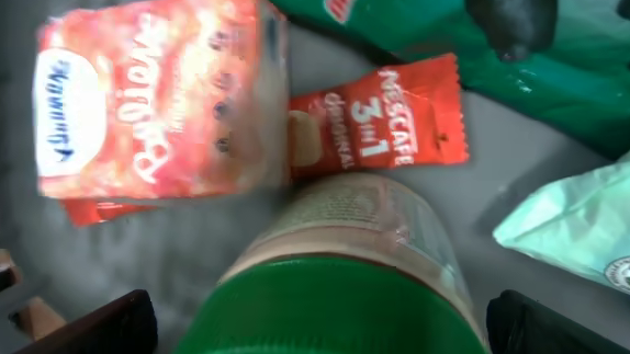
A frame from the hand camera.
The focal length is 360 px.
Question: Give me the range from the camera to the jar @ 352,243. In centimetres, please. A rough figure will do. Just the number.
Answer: 7

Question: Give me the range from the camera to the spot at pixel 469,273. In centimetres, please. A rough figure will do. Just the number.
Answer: 13

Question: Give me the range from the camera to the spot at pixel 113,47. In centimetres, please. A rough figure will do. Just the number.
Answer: 10

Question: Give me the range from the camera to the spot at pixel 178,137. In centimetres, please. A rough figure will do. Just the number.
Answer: 9

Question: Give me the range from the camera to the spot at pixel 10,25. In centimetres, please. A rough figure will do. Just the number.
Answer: 12

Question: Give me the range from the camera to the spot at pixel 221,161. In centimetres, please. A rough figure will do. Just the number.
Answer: 9

